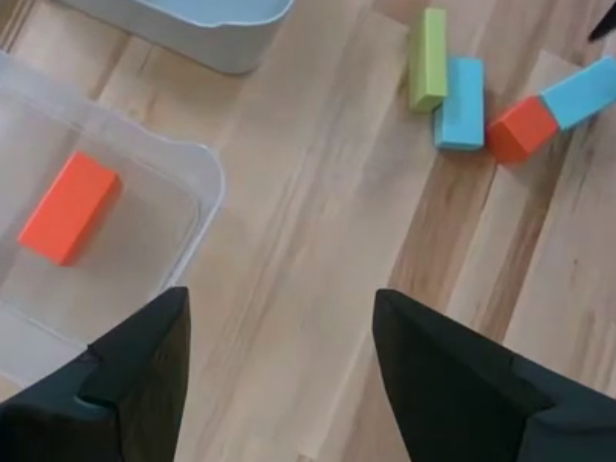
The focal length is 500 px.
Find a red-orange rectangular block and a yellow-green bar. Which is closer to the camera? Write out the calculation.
Red-orange rectangular block: pixel (77, 202), depth ~ 28.3 cm
Yellow-green bar: pixel (428, 51), depth ~ 32.5 cm
Compare the depths: 28.3 < 32.5
Closer to the camera: red-orange rectangular block
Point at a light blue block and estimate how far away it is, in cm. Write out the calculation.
Position in the image: (593, 90)
Edges: (575, 74), (597, 111)
Size in the image = sqrt((597 - 575)**2 + (111 - 74)**2) = 43 px
Physical size ~ 2.9 cm
Depth = focal length * physical size / size in the image = 500 * 2.9 / 43 = 33.7 cm
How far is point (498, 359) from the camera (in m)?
0.07
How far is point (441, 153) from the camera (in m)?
0.35
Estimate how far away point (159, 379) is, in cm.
7.9
